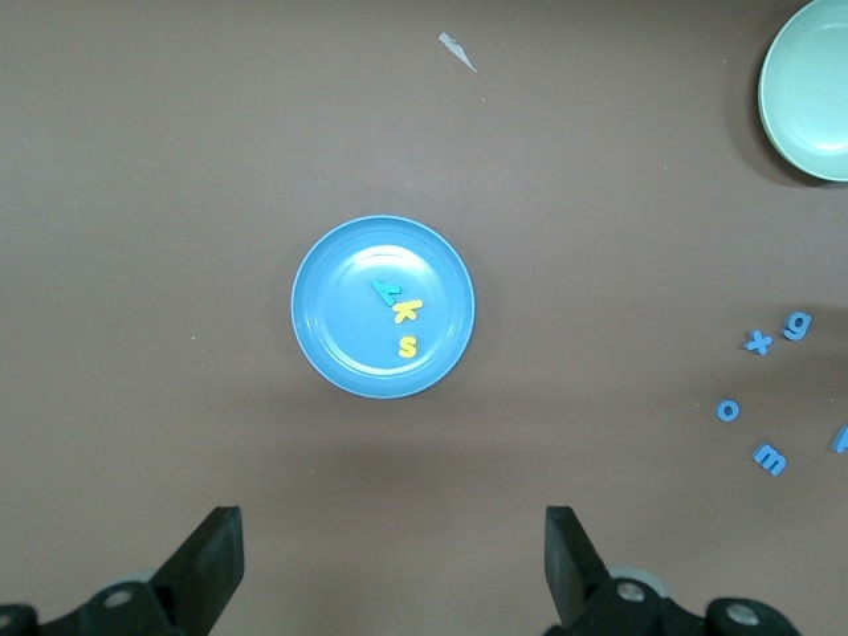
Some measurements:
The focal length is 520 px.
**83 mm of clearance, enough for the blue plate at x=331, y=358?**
Nope

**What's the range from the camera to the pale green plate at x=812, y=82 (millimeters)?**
563

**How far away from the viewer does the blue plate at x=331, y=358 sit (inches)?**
22.3

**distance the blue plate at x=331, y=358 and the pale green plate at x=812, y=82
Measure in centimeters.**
61.2

